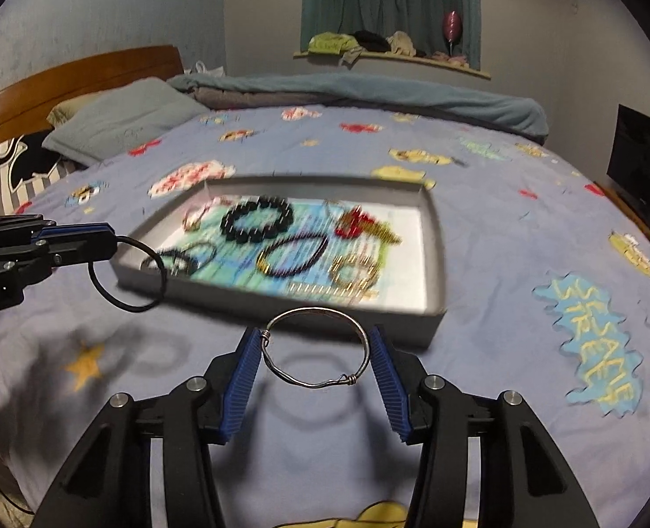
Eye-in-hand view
distance from camera to point (336, 221)? A rough figure will do. Answer in a sentence. The camera is separated from point (336, 221) by 29 centimetres.
Depth to point (188, 265), please. A rough figure will do. Answer in a sentence. From the lens, point (188, 265) is about 24 centimetres away.
Tell me the distance between point (336, 221) and point (366, 405). A rough figure will do. Answer in a sentence. A straight line from point (336, 221) to point (366, 405) would be 20 centimetres long.
From the camera, how far is point (355, 120)? A rough figure will do. Answer in a sentence. From the viewpoint of this photo, point (355, 120) is 78 centimetres away.
